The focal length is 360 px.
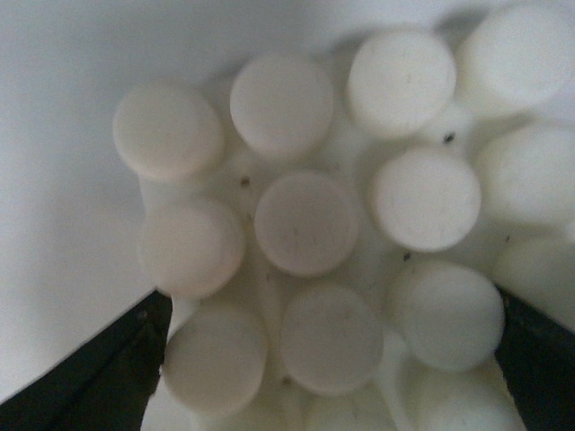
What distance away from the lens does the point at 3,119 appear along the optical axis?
115 millimetres

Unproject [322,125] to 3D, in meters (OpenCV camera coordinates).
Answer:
(0.008, -0.023, 0.086)

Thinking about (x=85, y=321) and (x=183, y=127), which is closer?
(x=183, y=127)

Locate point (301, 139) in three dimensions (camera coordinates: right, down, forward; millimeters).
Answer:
(3, -19, 86)

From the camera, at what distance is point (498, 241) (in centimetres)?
9.7

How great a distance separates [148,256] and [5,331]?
2.93 inches

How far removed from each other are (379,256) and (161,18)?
0.099 meters

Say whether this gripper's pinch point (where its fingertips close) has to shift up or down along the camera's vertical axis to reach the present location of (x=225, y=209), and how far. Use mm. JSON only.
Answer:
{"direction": "up", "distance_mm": 25}

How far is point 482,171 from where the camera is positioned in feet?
0.303

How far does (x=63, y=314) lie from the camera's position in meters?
0.117

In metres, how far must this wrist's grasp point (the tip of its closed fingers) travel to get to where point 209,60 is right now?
0.080

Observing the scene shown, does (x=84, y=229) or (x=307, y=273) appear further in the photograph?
(x=84, y=229)

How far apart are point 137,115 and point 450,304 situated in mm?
87

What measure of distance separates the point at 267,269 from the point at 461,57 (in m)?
0.075

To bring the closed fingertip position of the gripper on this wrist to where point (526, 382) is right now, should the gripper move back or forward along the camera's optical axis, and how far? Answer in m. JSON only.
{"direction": "back", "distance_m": 0.021}

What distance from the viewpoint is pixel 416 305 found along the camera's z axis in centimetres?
8.4

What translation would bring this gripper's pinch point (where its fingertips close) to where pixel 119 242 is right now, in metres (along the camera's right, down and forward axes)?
(-0.062, -0.015, 0.015)

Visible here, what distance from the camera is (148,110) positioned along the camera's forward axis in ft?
0.282

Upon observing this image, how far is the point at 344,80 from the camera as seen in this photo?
0.099 meters

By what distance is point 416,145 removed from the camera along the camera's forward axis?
0.322 feet

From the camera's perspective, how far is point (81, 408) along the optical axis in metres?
0.062

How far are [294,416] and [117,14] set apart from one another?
0.438 ft

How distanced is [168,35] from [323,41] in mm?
49

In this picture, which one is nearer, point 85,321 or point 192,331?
point 192,331

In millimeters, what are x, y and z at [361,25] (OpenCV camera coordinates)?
(22, -59, 108)
